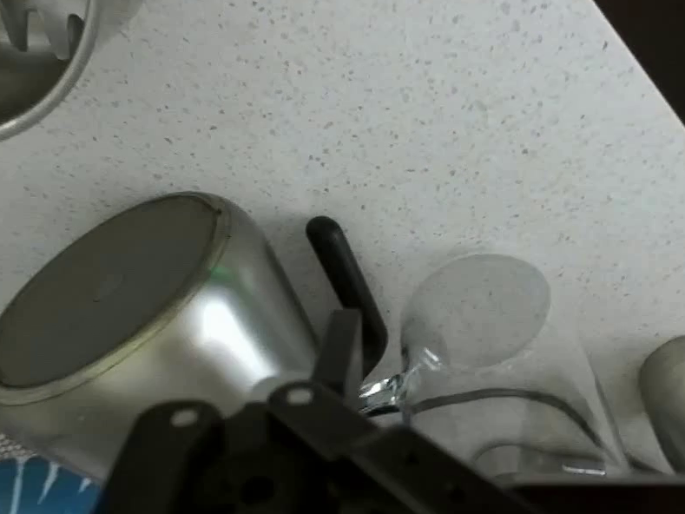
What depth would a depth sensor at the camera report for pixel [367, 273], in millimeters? 419 mm
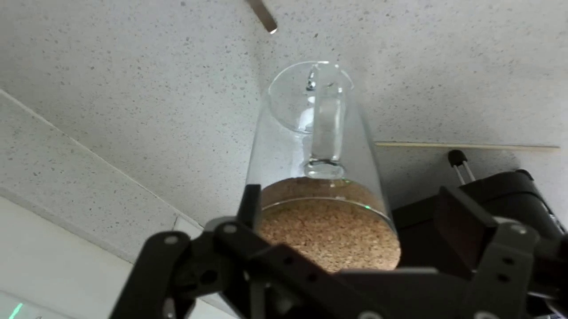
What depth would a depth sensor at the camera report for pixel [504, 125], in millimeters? 402 mm
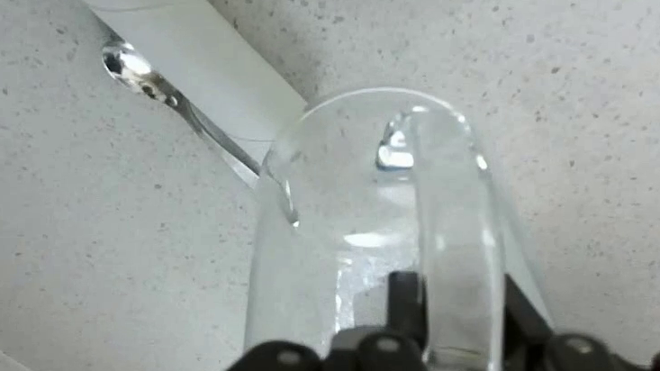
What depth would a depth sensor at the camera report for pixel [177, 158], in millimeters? 427 mm
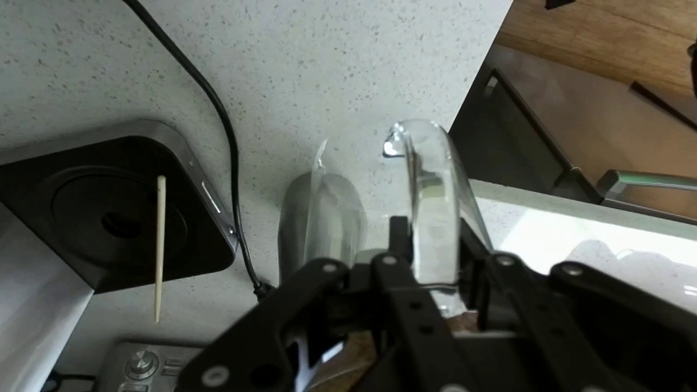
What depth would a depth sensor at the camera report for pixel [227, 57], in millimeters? 318 mm
